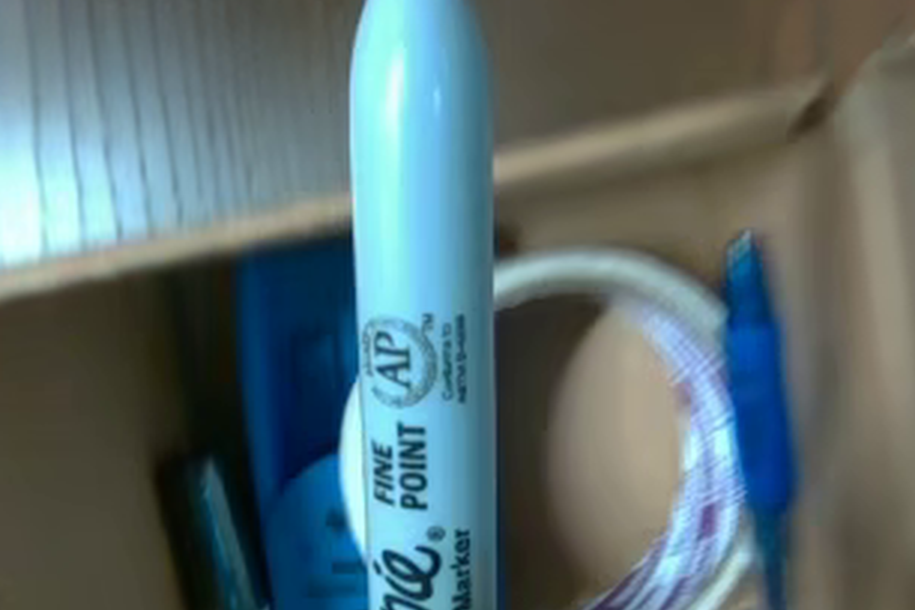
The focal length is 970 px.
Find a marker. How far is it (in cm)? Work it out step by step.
Pixel: (423, 79)
Edges: (363, 428), (494, 427)
Size in the image = √((494 − 363)² + (428 − 427)²) = 131 px
Real size ≈ 1.1 cm
Distance from the camera = focal length × real size ÷ size in the image = 970 × 1.1 ÷ 131 = 8.1 cm
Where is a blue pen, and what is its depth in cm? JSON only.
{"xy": [755, 336], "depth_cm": 18.2}
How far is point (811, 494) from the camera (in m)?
0.19
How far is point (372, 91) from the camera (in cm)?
7.6
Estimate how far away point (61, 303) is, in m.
0.18
